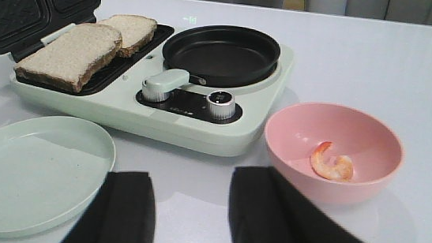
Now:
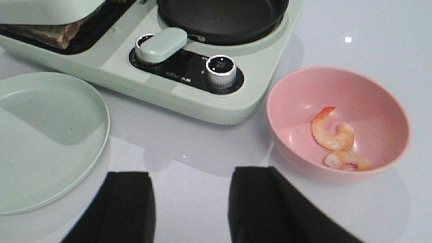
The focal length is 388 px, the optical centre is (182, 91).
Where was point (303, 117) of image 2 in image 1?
[302, 151]
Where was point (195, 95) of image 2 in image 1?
[197, 124]
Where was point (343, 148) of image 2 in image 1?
[342, 177]
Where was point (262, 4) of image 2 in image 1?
[258, 58]
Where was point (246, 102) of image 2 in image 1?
[245, 129]
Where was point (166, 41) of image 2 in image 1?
[170, 76]
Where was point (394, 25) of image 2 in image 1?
[384, 81]
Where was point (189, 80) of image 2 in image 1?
[191, 113]
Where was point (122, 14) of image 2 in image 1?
[131, 66]
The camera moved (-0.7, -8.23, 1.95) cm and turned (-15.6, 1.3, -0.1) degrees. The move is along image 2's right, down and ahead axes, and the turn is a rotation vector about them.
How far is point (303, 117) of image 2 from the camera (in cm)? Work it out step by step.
In image 1: (302, 151)
Lens distortion: small
Corrected for the turn = (302, 151) rotated by (15.6, -1.3, 0.1) degrees = (292, 45)
Parallax in y = 45 - 117 = -72 px
Pixels from centre = 45 - 91 = -46 px
Depth = (focal length * move down - pixels from centre * move ahead) / parallax = (388 * (-8.23) - (-46) * 1.95) / (-72) = (-3193.24 - (-89.7)) / (-72) = -3103.54 / (-72) = 43.1 cm
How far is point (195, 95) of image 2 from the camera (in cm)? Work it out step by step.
In image 1: (197, 124)
Lens distortion: small
Corrected for the turn = (197, 124) rotated by (15.6, -1.3, 0.1) degrees = (188, 17)
Parallax in y = 17 - 95 = -78 px
Pixels from centre = 17 - 91 = -74 px
Depth = (focal length * move down - pixels from centre * move ahead) / parallax = (388 * (-8.23) - (-74) * 1.95) / (-78) = (-3193.24 - (-144.3)) / (-78) = -3048.94 / (-78) = 39.1 cm
